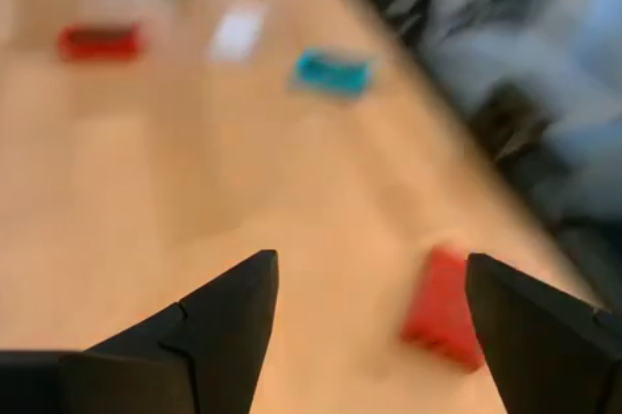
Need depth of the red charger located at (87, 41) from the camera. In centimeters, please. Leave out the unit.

35.8

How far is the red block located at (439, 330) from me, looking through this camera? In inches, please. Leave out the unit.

8.5

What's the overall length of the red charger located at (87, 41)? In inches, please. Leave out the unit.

2.6

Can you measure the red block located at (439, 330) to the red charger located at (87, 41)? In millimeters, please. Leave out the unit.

357

